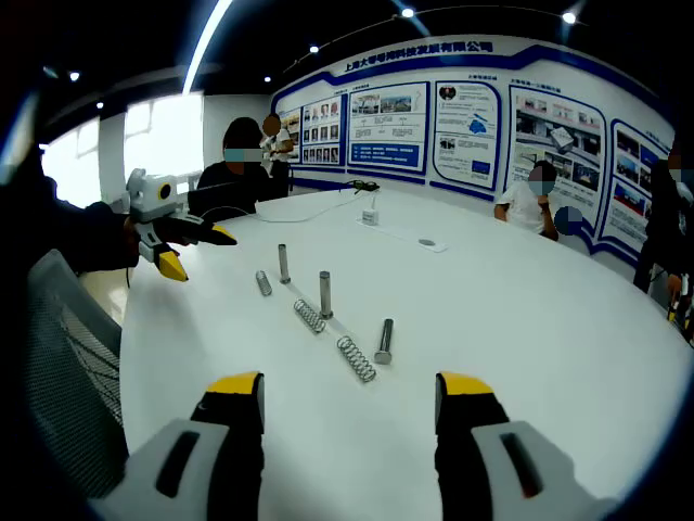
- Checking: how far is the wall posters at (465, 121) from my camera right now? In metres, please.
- 1.615m
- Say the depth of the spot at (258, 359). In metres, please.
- 0.200m
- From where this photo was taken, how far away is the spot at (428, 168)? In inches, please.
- 83.5in
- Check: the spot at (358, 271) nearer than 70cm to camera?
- yes
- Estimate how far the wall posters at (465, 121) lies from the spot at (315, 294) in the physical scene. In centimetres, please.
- 222.9cm
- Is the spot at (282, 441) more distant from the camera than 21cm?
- no
